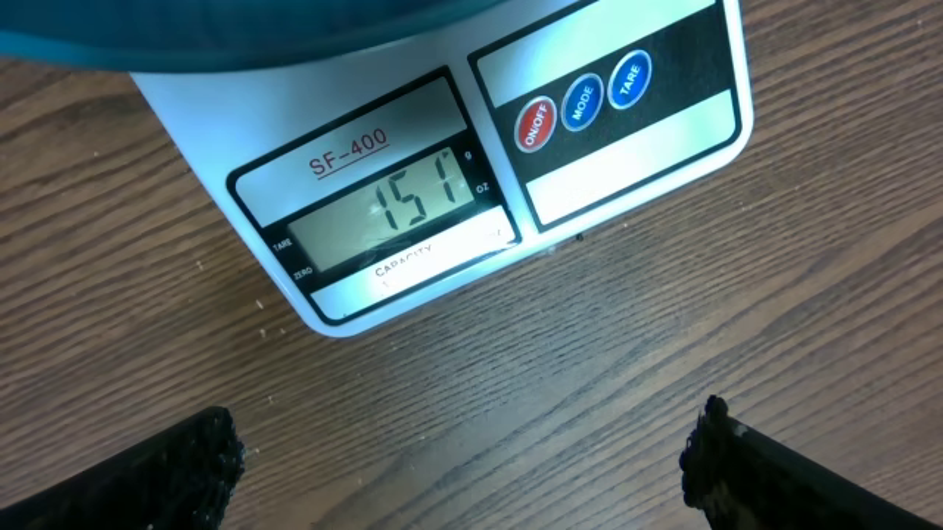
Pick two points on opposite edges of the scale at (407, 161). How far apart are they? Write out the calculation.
Actual size ≈ 15.5 cm
Opposite edges: (222, 209), (751, 104)
Size in pixels = √((751 − 222)² + (209 − 104)²) = 539 px
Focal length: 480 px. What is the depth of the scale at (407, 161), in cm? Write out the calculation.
Distance from the camera = focal length × actual size ÷ size in pixels = 480 × 15.5 ÷ 539 = 13.8 cm
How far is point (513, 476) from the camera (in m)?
0.199
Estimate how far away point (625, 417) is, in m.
0.194
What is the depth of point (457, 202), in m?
0.141
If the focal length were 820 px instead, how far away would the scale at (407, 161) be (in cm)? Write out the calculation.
Distance from the camera = focal length × actual size ÷ size in pixels = 820 × 15.5 ÷ 539 = 23.6 cm
